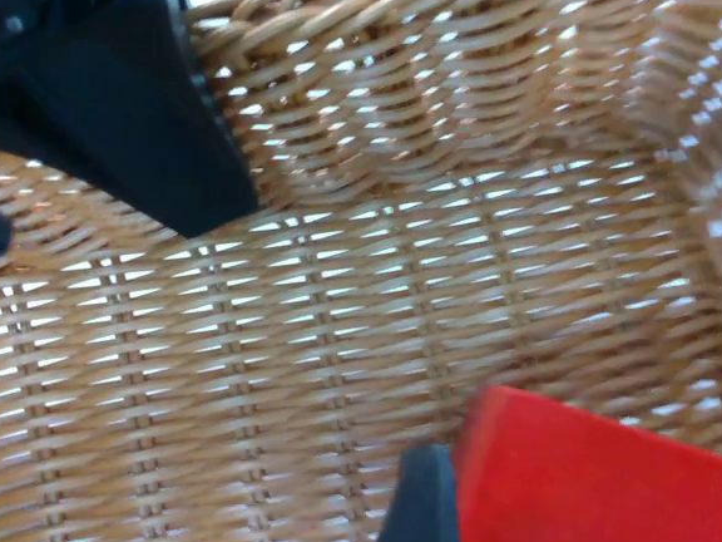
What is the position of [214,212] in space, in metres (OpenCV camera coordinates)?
(-0.035, -0.014, 0.184)

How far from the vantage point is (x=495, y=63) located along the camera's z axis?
191 millimetres

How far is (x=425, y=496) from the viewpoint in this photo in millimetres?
96

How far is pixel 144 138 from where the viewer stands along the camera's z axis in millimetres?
155

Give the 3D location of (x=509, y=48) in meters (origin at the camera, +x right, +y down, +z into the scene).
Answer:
(0.036, -0.054, 0.188)

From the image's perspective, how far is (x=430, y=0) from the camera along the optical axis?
0.170 metres

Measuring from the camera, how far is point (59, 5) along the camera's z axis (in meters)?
0.135

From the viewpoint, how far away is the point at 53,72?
134 mm

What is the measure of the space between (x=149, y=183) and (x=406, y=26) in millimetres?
67

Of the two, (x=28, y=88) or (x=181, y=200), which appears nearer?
(x=28, y=88)

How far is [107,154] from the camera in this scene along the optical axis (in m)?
0.156

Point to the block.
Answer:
(593, 494)

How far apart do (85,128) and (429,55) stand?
8.2cm

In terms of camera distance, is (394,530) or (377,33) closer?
(394,530)

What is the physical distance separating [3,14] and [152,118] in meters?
0.034

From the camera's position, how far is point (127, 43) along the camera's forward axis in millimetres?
137

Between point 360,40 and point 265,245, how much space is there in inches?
3.50

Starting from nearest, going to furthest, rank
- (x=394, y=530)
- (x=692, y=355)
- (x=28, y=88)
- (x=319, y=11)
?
(x=394, y=530) < (x=28, y=88) < (x=319, y=11) < (x=692, y=355)
